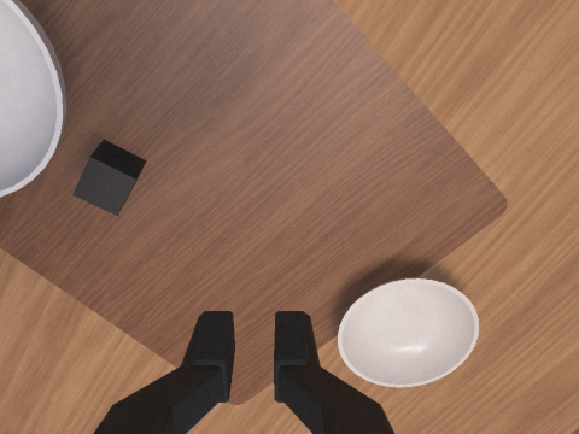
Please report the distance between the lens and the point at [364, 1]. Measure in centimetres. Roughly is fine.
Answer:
30 centimetres
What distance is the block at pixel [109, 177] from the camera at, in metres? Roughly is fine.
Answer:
0.31 metres
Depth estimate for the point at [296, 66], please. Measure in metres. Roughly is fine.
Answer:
0.31 metres
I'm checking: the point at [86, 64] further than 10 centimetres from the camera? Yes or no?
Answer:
yes
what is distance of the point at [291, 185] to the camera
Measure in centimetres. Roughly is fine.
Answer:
35 centimetres
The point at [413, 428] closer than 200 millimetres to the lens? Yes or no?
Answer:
no
